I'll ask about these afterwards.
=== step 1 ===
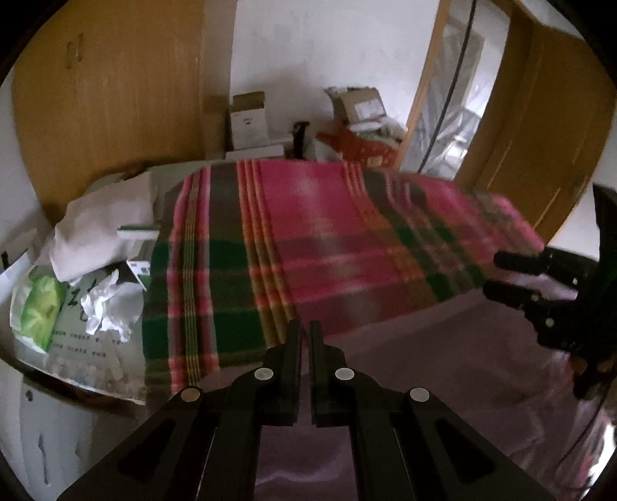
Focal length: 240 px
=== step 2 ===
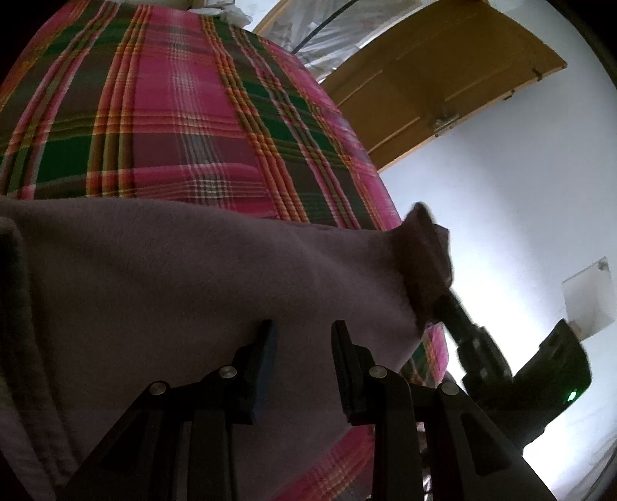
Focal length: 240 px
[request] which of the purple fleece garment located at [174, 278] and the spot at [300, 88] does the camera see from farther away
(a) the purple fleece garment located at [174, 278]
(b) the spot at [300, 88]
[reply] b
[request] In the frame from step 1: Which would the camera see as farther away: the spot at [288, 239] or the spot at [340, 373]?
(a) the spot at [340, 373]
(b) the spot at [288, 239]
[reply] b
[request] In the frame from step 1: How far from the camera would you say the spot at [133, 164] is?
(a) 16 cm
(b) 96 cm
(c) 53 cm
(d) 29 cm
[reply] c
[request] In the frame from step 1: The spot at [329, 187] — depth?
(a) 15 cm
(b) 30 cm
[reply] b
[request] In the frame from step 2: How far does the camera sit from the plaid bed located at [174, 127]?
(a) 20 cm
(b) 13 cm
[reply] b
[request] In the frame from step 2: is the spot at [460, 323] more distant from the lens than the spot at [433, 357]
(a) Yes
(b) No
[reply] b
